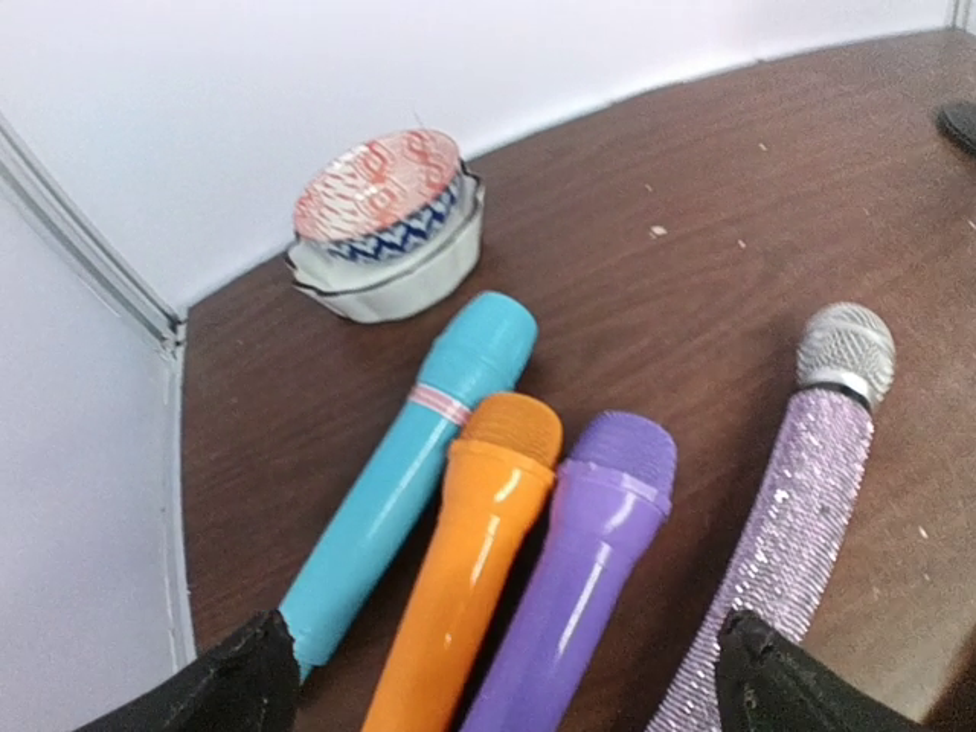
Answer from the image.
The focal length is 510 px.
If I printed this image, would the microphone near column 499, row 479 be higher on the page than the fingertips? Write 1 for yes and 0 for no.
1.
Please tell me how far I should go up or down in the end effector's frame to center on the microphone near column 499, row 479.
3.1 cm down.
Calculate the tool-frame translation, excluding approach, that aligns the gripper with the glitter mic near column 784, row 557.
10.1 cm right, 3.8 cm down.
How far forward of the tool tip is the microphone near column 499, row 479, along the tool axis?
Roughly 10.3 cm.
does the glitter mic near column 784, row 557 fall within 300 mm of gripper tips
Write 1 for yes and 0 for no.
1
